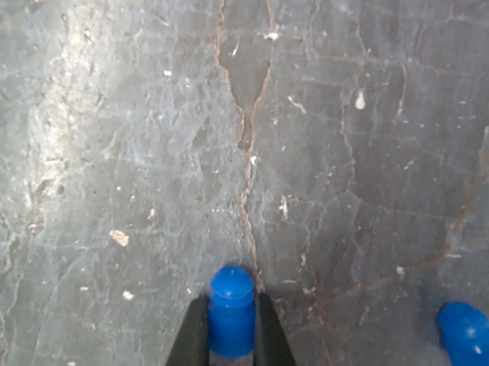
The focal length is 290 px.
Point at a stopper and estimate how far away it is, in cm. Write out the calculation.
Pixel: (232, 316)
Edges: (208, 312), (255, 312)
Apparent span = 255 - 208 = 47 px
Actual span ≈ 1.5 cm
Distance = focal length · actual span / apparent span = 290 · 1.5 / 47 = 9.3 cm
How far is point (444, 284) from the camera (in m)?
0.104
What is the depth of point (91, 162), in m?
0.092
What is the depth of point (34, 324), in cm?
9.7
